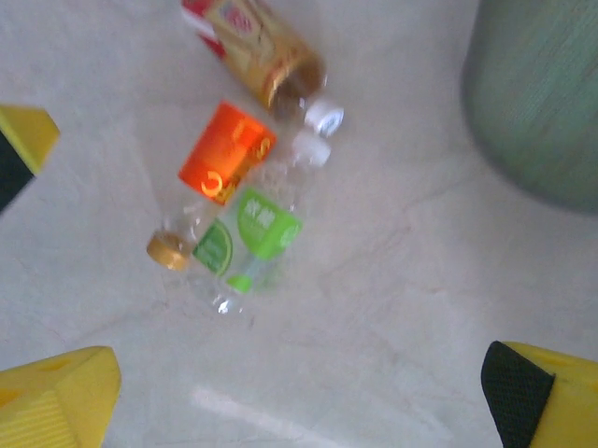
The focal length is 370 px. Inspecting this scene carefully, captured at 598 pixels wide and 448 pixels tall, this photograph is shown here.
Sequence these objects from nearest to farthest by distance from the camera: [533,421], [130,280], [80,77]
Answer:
1. [533,421]
2. [130,280]
3. [80,77]

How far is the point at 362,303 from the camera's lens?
0.309 metres

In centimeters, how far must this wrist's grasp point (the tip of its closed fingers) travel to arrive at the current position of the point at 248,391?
25.6

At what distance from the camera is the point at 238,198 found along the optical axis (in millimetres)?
295

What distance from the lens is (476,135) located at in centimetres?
29.6

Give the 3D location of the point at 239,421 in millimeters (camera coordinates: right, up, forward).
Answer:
(-48, -171, 317)

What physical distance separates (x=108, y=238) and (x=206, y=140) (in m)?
0.165

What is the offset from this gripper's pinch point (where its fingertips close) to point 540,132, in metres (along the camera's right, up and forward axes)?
(0.133, 0.086, 0.106)

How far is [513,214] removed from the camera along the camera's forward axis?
0.956ft

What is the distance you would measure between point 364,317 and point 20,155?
0.256 metres

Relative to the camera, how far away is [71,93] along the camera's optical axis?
1.395 ft

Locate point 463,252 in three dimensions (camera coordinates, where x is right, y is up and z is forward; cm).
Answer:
(13.7, -2.2, 29.6)

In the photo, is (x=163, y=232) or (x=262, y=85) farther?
(x=163, y=232)

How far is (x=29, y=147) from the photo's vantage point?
174 mm

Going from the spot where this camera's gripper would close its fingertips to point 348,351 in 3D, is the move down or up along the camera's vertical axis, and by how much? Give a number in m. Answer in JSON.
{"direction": "down", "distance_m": 0.070}

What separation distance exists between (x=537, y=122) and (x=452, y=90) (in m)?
0.139

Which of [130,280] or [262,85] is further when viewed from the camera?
[130,280]

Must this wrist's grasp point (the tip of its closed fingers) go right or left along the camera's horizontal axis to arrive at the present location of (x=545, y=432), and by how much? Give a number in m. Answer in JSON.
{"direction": "right", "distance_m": 0.048}

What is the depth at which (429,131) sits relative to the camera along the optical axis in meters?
0.318

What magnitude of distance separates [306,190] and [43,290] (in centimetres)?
30.4

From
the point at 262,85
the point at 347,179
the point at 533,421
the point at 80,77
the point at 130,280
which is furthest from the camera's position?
the point at 80,77

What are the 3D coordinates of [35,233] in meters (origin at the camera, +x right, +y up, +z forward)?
(-0.289, -0.009, 0.406)

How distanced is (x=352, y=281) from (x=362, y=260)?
0.019 metres

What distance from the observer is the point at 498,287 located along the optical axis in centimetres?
28.6

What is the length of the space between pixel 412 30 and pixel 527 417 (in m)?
0.345

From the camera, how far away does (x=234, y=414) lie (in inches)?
12.58

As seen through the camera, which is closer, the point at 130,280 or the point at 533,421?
the point at 533,421
